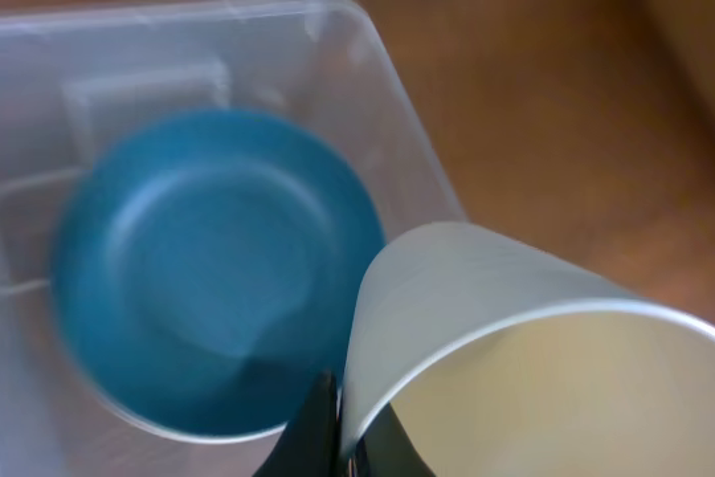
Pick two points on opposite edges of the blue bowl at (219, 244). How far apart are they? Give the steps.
Real size ≈ 20.4 cm
Opposite edges: (159, 431), (261, 114)
Size in the image = sqrt((261 - 159)^2 + (431 - 114)^2) = 333 px
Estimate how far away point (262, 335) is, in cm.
30.3
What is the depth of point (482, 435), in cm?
13.0
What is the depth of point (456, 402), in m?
0.14
